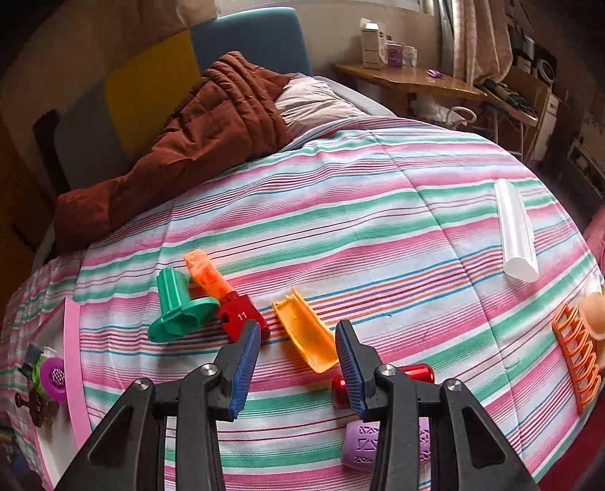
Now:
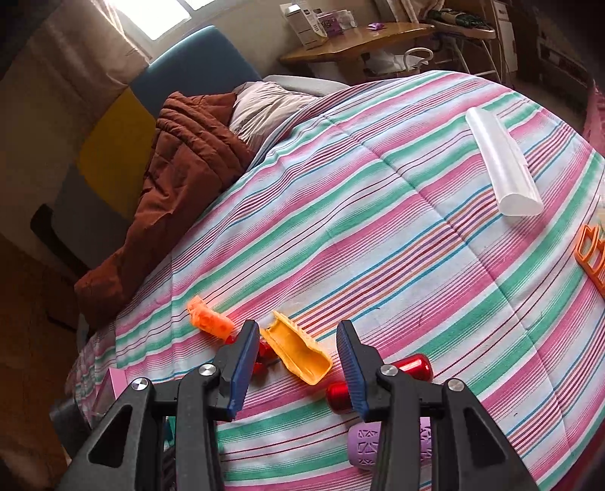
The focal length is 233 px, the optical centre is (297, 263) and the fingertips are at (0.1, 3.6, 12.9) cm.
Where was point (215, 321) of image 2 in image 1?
[217, 281]
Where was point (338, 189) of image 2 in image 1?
[372, 201]
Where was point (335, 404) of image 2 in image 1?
[340, 396]
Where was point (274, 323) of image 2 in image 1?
[283, 301]
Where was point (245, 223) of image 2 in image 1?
[269, 197]
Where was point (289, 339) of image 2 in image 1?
[299, 321]
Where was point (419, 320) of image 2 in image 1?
[423, 336]
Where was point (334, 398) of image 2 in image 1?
[339, 390]
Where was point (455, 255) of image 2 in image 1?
[461, 291]
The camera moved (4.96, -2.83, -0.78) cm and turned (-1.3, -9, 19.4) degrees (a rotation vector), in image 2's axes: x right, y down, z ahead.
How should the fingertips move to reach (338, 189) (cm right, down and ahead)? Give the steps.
Same point in image 1: (372, 201)
Lens distortion: small
Corrected for the turn = (372, 201) rotated by (1.3, 9, -19.4) degrees = (387, 162)
Disparity in x = 387 - 338 = 49 px
Pixels from centre = 387 - 297 = 90 px
Depth = (focal length · move right - pixels from centre · move ahead) / disparity = (233 · 4.96 - 90 · (-0.78)) / 49 = (1155.68 - (-70.2)) / 49 = 1225.88 / 49 = 25.0 cm
Right of the camera ≈ 4.7 cm
Down from the camera ≈ -8.4 cm
Offset = (right, down, depth) - fingertips = (4.7, -8.4, 25.0) - (0.1, 3.6, 12.9) = (4.6, -12.0, 12.1) cm
Would closing now pinch that exact spot? no
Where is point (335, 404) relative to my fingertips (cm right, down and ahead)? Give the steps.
Same point in image 1: (340, 396)
Lens distortion: too large to triangulate
Depth by eye ≈ 13.4 cm
Right of the camera ≈ 2.5 cm
Down from the camera ≈ 9.4 cm
Offset = (right, down, depth) - fingertips = (2.5, 9.4, 13.4) - (0.1, 3.6, 12.9) = (2.4, 5.8, 0.5) cm
Would closing now pinch that exact spot? no
